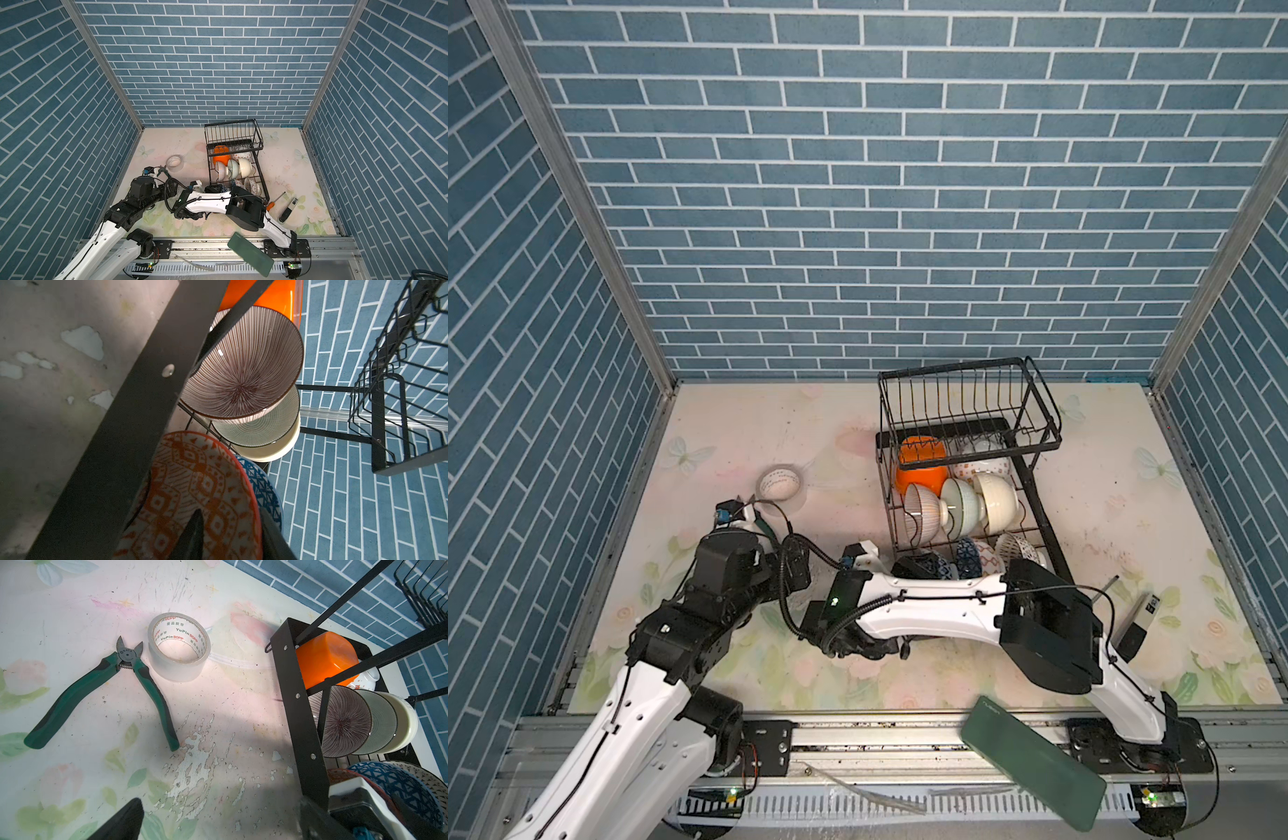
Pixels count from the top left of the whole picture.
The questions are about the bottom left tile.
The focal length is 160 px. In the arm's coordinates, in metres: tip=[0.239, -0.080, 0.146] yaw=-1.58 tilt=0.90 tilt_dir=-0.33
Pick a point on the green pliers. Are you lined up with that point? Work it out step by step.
Green pliers: pixel (126, 655)
Where the gripper would land if it went straight down: (178, 790)
Error right in the image ≈ -0.093 m
Error up in the image ≈ 0.170 m
Image right, in the arm's axes = (cos(yaw), sin(yaw)) = (cos(-1.58), sin(-1.58)) = (-0.009, -1.000)
Image up, in the arm's axes = (-sin(yaw), cos(yaw)) = (1.000, -0.009)
Move = error right * image right + error up * image up = -0.093 * (-0.009, -1.000) + 0.170 * (1.000, -0.009) = (0.171, 0.091) m
Goal = tip + move = (0.239, -0.080) + (0.171, 0.091) = (0.410, 0.011) m
Length of the move = sqrt(0.171^2 + 0.091^2) = 0.194 m
Lined up (within 0.02 m)? 0.194 >= 0.02, so no
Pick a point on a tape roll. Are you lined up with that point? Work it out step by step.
Tape roll: pixel (174, 670)
Where the gripper would land if it went straight down: (178, 790)
Error right in the image ≈ -0.024 m
Error up in the image ≈ 0.153 m
Image right, in the arm's axes = (cos(yaw), sin(yaw)) = (cos(-1.58), sin(-1.58)) = (-0.009, -1.000)
Image up, in the arm's axes = (-sin(yaw), cos(yaw)) = (1.000, -0.009)
Move = error right * image right + error up * image up = -0.024 * (-0.009, -1.000) + 0.153 * (1.000, -0.009) = (0.153, 0.023) m
Goal = tip + move = (0.239, -0.080) + (0.153, 0.023) = (0.392, -0.057) m
Length of the move = sqrt(0.153^2 + 0.023^2) = 0.155 m
Lined up (within 0.02 m)? 0.155 >= 0.02, so no
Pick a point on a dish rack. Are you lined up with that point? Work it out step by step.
Dish rack: pixel (294, 695)
Where the gripper would land if it went straight down: (178, 790)
Error right in the image ≈ 0.180 m
Error up in the image ≈ 0.139 m
Image right, in the arm's axes = (cos(yaw), sin(yaw)) = (cos(-1.58), sin(-1.58)) = (-0.009, -1.000)
Image up, in the arm's axes = (-sin(yaw), cos(yaw)) = (1.000, -0.009)
Move = error right * image right + error up * image up = 0.180 * (-0.009, -1.000) + 0.139 * (1.000, -0.009) = (0.137, -0.181) m
Goal = tip + move = (0.239, -0.080) + (0.137, -0.181) = (0.376, -0.261) m
Length of the move = sqrt(0.137^2 + (-0.181)^2) = 0.227 m
Lined up (within 0.02 m)? 0.227 >= 0.02, so no
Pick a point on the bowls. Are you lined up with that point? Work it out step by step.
Bowls: pixel (346, 720)
Where the gripper would land if it went straight down: (178, 790)
Error right in the image ≈ 0.273 m
Error up in the image ≈ 0.103 m
Image right, in the arm's axes = (cos(yaw), sin(yaw)) = (cos(-1.58), sin(-1.58)) = (-0.009, -1.000)
Image up, in the arm's axes = (-sin(yaw), cos(yaw)) = (1.000, -0.009)
Move = error right * image right + error up * image up = 0.273 * (-0.009, -1.000) + 0.103 * (1.000, -0.009) = (0.101, -0.274) m
Goal = tip + move = (0.239, -0.080) + (0.101, -0.274) = (0.340, -0.354) m
Length of the move = sqrt(0.101^2 + (-0.274)^2) = 0.292 m
Lined up (within 0.02 m)? 0.292 >= 0.02, so no
